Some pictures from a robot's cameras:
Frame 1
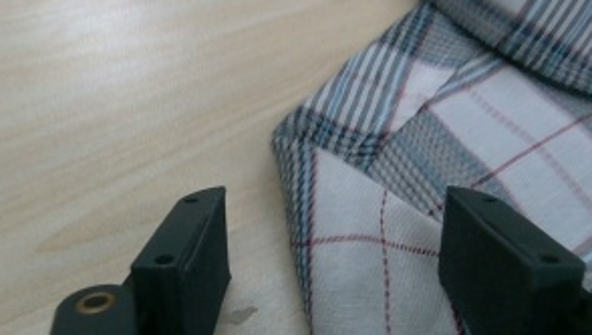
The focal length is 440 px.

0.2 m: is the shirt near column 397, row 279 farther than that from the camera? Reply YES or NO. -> NO
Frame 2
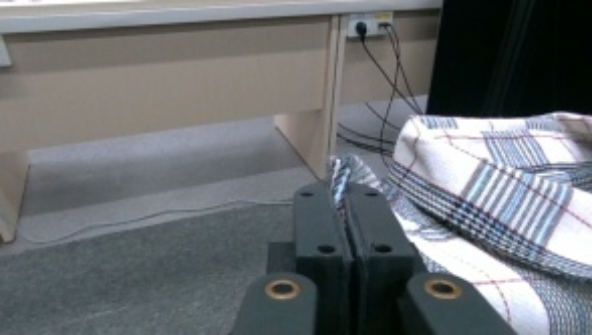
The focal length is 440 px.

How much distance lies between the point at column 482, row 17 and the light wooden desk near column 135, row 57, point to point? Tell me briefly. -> 1.065 m or so.
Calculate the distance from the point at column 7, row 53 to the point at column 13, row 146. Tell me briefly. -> About 0.287 m apart.
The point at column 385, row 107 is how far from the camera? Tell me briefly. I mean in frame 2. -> About 2.379 m from the camera.
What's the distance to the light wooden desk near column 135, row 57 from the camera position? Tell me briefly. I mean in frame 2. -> The depth is 1.321 m.
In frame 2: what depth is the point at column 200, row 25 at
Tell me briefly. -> Its depth is about 1.346 m.
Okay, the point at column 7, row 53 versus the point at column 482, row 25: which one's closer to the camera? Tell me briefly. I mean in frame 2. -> The point at column 7, row 53 is closest.
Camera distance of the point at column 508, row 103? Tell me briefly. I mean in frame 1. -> It's 0.153 m away.
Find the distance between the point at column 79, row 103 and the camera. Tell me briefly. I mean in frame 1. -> About 0.136 m.
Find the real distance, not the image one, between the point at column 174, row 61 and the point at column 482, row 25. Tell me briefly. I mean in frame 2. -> That's roughly 0.967 m.
